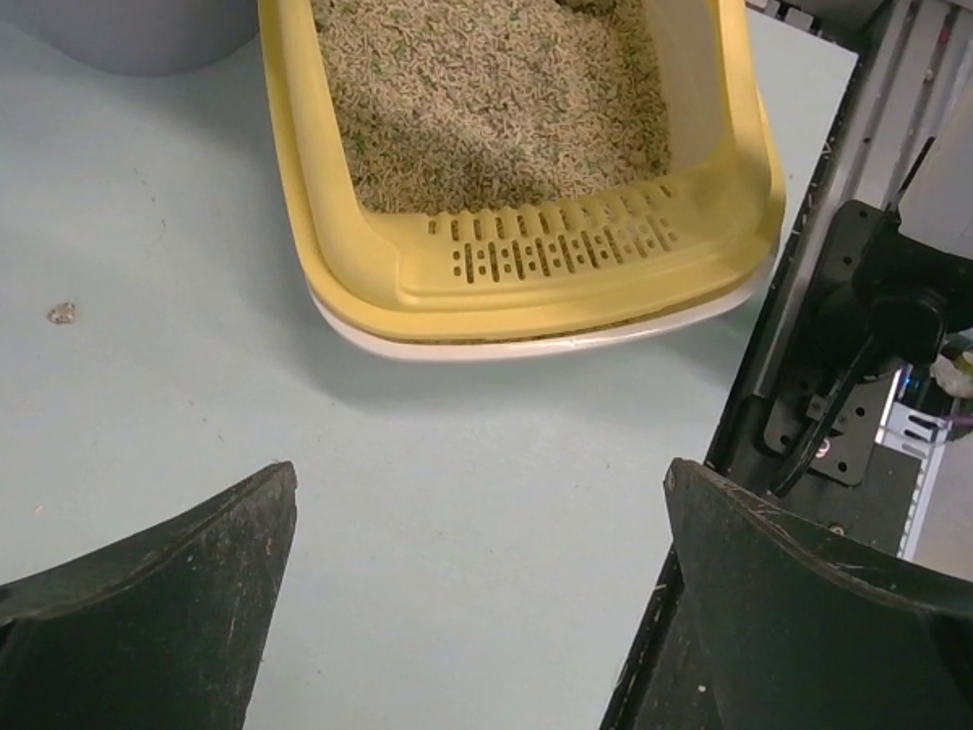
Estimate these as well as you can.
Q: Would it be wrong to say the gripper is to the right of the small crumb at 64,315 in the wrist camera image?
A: no
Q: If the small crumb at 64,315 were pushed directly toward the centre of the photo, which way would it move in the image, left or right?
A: right
